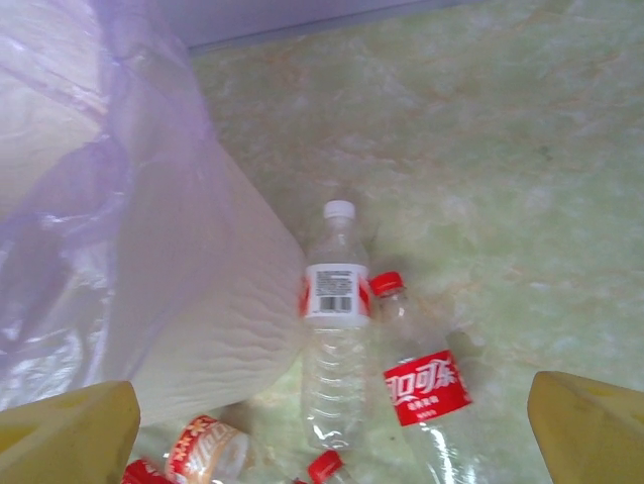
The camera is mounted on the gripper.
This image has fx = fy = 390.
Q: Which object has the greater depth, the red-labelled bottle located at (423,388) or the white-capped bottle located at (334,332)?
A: the white-capped bottle
